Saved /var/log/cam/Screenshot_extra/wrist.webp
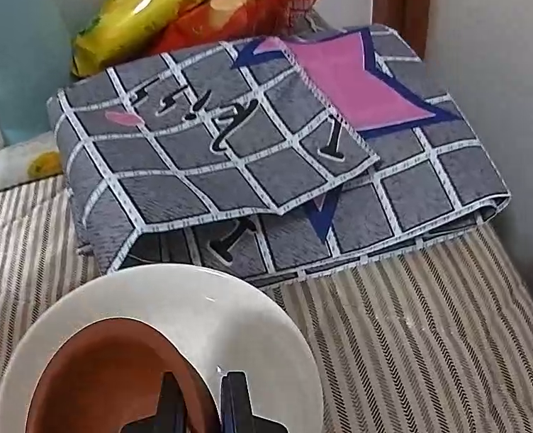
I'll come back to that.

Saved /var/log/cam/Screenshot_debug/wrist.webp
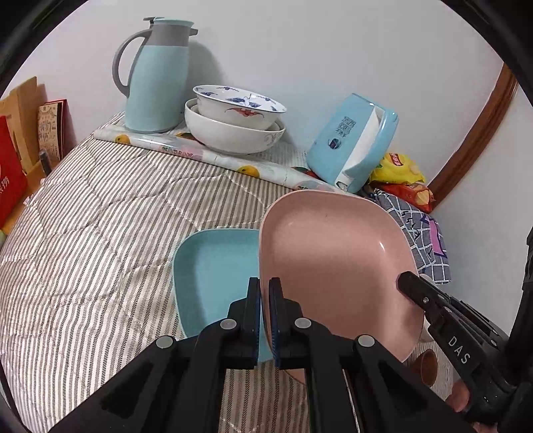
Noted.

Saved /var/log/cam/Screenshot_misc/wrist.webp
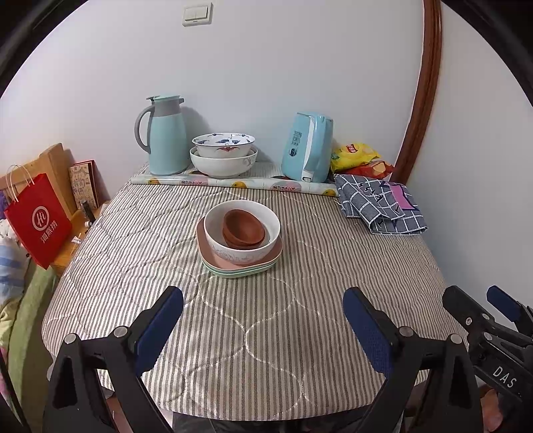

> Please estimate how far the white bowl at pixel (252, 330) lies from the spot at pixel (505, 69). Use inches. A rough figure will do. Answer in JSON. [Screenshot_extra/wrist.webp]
{"answer_in": 14}
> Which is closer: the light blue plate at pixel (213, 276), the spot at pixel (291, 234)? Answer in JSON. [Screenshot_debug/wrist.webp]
{"answer": "spot at pixel (291, 234)"}
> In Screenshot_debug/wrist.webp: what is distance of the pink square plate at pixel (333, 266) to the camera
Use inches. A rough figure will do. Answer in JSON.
{"answer_in": 6}
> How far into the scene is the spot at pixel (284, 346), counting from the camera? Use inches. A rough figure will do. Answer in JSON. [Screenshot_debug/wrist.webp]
{"answer_in": 3}
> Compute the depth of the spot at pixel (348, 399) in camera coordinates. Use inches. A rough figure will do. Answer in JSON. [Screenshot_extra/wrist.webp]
{"answer_in": 8}
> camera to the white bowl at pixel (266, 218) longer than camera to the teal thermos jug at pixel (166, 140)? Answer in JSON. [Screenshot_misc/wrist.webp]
{"answer": false}
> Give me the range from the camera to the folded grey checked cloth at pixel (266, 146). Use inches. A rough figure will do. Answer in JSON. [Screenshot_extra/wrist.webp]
{"answer_in": 10}
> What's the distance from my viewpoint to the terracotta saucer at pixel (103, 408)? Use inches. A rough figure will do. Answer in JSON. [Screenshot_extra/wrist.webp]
{"answer_in": 4}
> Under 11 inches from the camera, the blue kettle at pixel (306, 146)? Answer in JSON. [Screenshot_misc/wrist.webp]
{"answer": false}
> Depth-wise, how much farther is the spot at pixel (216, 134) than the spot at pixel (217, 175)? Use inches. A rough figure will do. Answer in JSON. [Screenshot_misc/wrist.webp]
{"answer_in": 3}
